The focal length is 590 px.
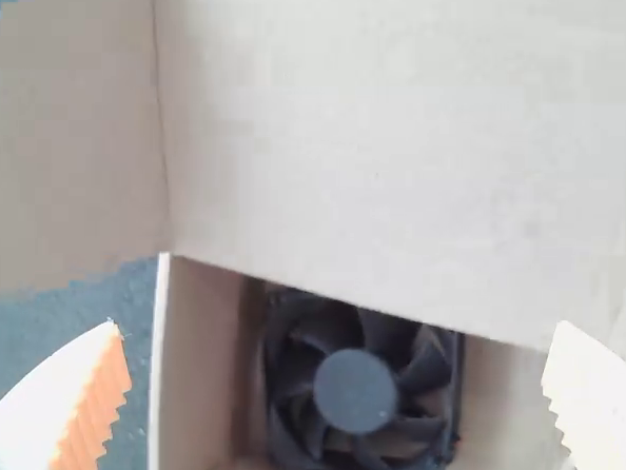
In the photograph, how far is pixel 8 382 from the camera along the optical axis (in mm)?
412

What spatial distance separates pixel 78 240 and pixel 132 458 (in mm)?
248

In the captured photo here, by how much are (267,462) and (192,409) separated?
0.210 feet

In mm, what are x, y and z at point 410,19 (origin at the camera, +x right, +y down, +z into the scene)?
(27, -62, 153)

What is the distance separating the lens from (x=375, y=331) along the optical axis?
0.26 metres

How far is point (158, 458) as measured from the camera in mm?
239

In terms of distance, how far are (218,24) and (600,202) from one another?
0.13 m

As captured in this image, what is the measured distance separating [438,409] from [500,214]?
5.60 inches

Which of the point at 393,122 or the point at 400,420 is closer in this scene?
the point at 393,122

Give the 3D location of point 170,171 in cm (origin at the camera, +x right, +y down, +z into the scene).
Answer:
(-5.2, -2.4, 20.7)

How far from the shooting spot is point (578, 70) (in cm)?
13.9

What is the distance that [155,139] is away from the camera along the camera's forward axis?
0.657 ft

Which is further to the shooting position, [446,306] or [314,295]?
[314,295]

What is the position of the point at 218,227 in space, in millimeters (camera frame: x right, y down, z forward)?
(-34, -3, 205)

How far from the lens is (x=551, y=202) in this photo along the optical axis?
15.4cm

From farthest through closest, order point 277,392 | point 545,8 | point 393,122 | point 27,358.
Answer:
1. point 27,358
2. point 277,392
3. point 393,122
4. point 545,8

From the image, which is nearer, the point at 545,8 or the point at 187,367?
the point at 545,8

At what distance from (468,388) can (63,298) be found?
274mm

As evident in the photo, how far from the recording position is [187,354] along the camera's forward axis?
25.0 centimetres

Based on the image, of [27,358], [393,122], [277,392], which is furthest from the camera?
[27,358]

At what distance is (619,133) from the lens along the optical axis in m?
0.14

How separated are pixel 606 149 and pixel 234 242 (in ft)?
0.42

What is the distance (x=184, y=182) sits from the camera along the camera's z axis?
0.20 m
